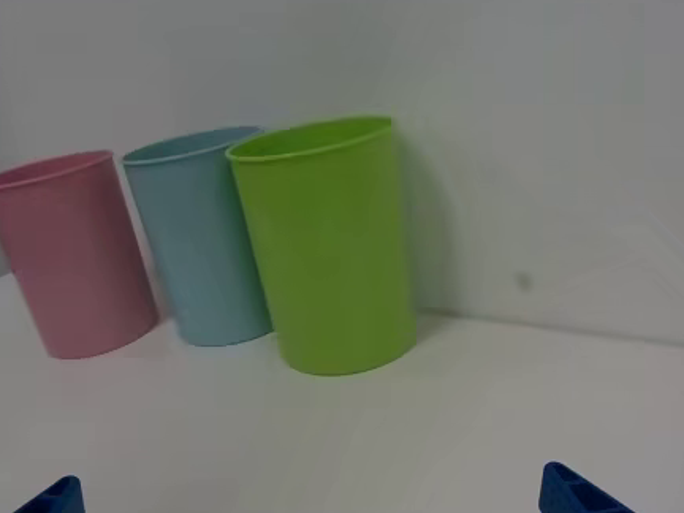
> Estimate the true distance between the green bin at (326, 228) and the pink bin at (73, 246). [cm] Just the number.
31.0
> I'm wondering whether the green bin at (326, 228) is less wide than 10 cm.
No
> real length of the green bin at (326, 228) (cm)? Just the number.
24.6
> I want to know how far the pink bin at (73, 246) is from the camera. [cm] Just the number.
67.3
> I'd like to know the width of the pink bin at (73, 246). [cm] Just the number.
13.8
